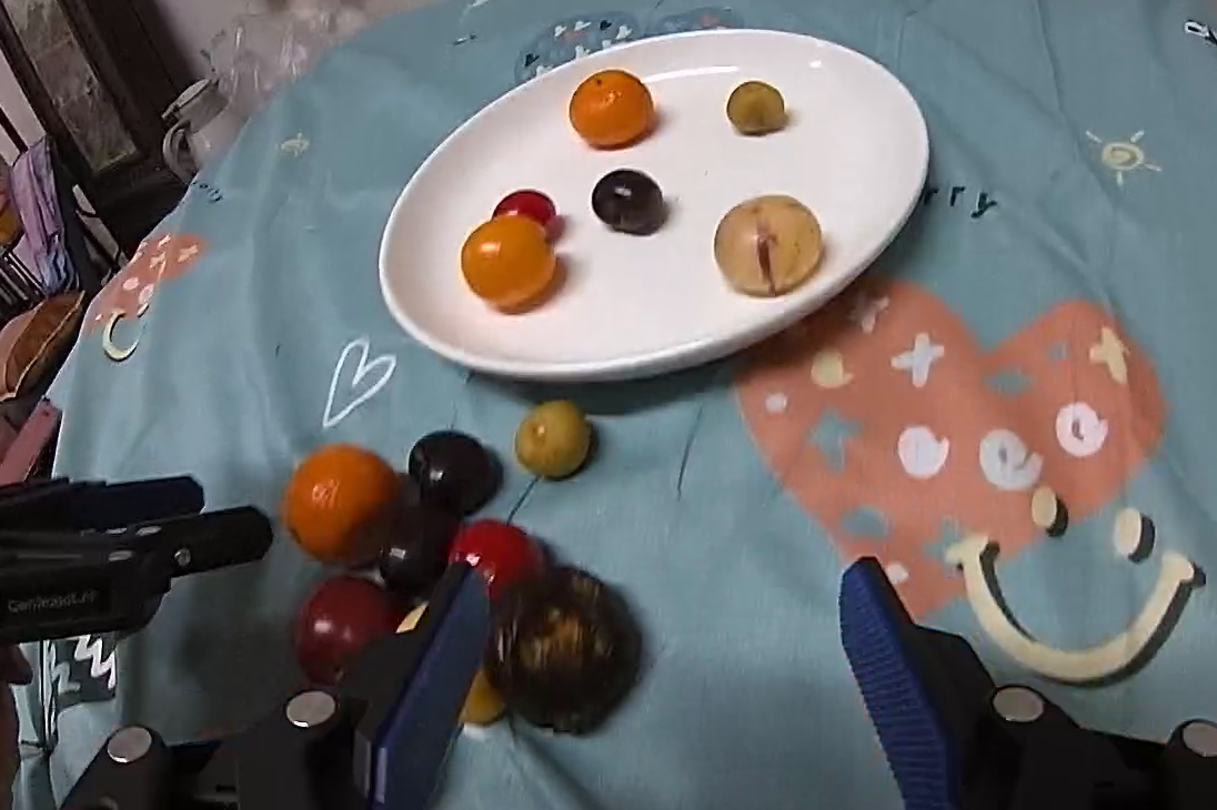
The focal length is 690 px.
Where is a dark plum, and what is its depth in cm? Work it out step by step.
Pixel: (629, 202)
Edge pixels: (606, 226), (653, 179)
Span in the image = √((653 − 606)² + (226 − 179)²) = 66 px
Physical span ≈ 2.9 cm
Depth = focal length × physical span ÷ span in the image = 690 × 2.9 ÷ 66 = 30.3 cm
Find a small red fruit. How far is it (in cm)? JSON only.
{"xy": [525, 208], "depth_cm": 29.8}
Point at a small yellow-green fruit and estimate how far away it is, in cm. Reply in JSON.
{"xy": [753, 105], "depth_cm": 31.5}
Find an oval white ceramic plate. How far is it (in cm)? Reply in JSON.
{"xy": [855, 138], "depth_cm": 29.6}
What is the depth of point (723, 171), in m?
0.32
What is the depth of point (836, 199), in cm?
28.2
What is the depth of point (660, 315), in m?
0.27
